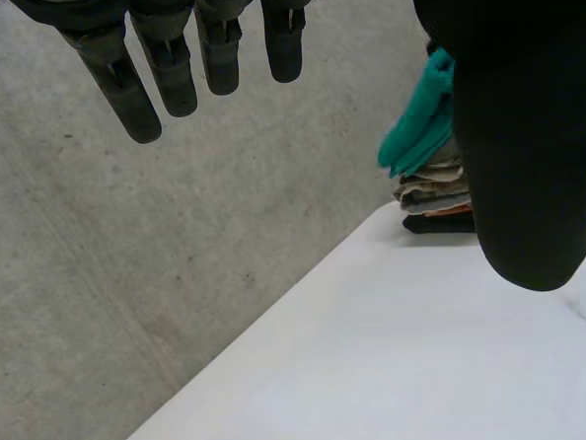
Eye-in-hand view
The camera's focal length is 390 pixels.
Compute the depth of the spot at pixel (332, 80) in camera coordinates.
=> 951 mm
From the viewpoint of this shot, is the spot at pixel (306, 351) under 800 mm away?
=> yes
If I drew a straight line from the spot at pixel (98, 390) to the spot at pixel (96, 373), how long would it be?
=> 24 mm
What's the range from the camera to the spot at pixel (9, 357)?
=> 501 mm
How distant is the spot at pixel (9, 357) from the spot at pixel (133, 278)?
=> 183 mm
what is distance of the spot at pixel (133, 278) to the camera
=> 609 mm
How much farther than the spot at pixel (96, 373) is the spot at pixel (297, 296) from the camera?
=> 176 mm
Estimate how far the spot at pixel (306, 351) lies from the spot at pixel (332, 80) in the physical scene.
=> 675 mm
